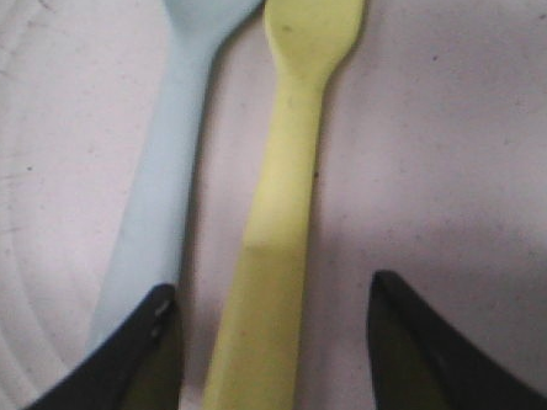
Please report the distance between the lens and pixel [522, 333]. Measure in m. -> Maybe 0.156m.
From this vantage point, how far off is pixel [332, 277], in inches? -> The depth is 6.3in.
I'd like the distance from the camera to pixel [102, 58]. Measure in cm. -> I'd estimate 16.8cm.
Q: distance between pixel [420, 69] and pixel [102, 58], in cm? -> They're about 8.8cm apart.
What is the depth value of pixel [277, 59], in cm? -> That's 16.0cm.
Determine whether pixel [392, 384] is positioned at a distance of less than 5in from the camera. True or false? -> True.
